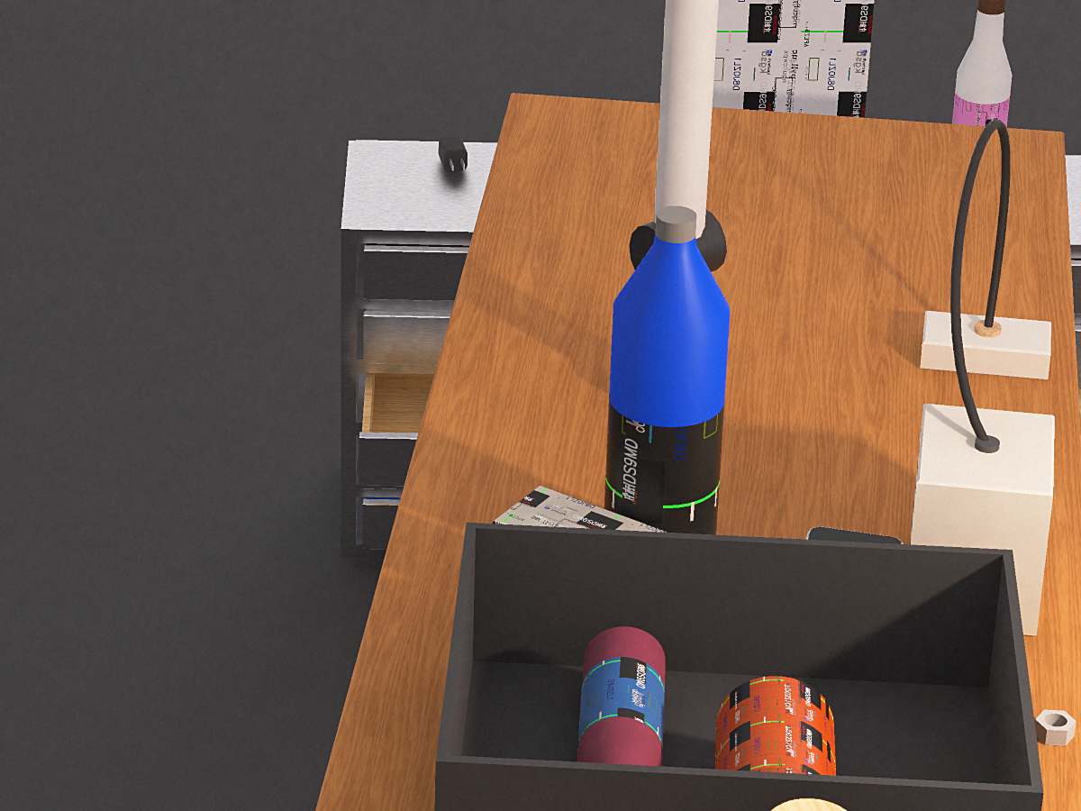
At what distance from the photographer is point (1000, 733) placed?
250.5 centimetres

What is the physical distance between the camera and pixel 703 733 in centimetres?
254.2

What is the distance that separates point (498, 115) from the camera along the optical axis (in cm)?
500.7

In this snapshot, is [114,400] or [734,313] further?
[114,400]

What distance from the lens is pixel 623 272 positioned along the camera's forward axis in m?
3.17

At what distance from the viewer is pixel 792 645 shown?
8.512 ft

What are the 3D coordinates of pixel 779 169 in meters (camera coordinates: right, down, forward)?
(0.230, -0.227, 3.366)

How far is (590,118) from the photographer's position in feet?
11.33

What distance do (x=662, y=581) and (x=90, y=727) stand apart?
1.25m

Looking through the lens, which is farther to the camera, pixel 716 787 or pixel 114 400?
pixel 114 400

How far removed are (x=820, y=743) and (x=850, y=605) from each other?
18.8 centimetres

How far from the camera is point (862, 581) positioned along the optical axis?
2.56 metres

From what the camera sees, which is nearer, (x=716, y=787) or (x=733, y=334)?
(x=716, y=787)

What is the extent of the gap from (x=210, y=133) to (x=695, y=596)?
2.48m

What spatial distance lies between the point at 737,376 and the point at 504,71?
2190 mm

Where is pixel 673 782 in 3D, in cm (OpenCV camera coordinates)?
(8.8, 24.9, 230.3)

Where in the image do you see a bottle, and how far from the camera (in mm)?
(667, 385), 2605 mm

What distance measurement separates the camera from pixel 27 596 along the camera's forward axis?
3883mm
